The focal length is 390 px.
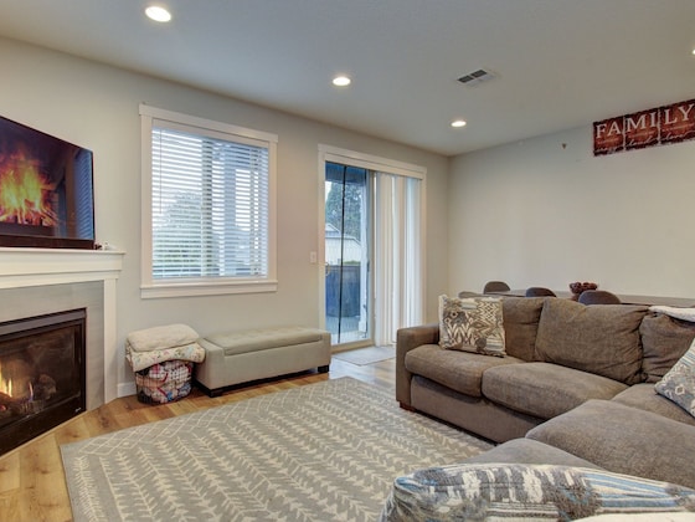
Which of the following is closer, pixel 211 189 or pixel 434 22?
pixel 434 22

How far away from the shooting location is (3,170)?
225cm

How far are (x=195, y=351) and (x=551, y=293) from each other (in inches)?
136

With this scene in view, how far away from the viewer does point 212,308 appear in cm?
365

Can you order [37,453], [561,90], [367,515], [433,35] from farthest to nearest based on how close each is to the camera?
[561,90]
[433,35]
[37,453]
[367,515]

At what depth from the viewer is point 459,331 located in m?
2.93

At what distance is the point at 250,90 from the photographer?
11.6ft

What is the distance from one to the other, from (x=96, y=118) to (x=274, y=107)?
1.66m

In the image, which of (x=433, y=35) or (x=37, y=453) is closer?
(x=37, y=453)

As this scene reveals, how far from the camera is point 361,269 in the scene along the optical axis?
5.19 m

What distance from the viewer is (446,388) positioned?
2737mm

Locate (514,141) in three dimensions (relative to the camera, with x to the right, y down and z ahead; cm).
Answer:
(218, -157, 520)

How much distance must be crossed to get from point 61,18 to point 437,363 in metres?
3.37

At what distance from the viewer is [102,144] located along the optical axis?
9.90 feet

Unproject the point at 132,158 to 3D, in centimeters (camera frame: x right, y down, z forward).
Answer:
(-182, -86, 317)

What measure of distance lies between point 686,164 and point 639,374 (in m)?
2.83

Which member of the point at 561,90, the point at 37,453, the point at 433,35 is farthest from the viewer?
the point at 561,90

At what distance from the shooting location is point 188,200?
3495mm

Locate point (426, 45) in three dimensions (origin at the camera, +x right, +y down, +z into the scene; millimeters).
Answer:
(560, -1547, 2817)

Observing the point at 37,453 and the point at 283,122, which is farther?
the point at 283,122

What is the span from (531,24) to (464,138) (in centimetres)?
256

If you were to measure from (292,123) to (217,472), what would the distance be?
11.2 ft

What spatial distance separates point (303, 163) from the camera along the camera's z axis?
4300 mm
